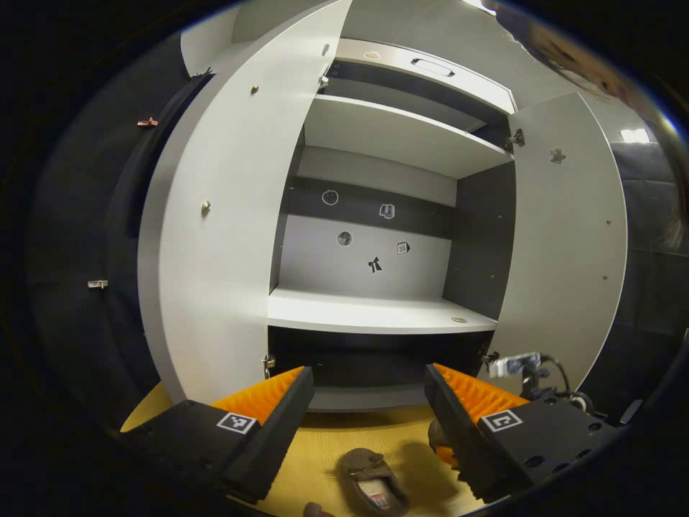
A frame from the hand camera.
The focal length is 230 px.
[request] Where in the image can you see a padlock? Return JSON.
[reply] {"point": null}
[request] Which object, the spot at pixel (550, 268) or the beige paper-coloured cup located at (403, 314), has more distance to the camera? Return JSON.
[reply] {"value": null}
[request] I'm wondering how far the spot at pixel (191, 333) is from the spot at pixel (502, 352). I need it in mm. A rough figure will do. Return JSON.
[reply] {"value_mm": 523}
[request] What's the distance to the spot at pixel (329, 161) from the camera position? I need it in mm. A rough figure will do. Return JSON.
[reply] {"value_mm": 611}
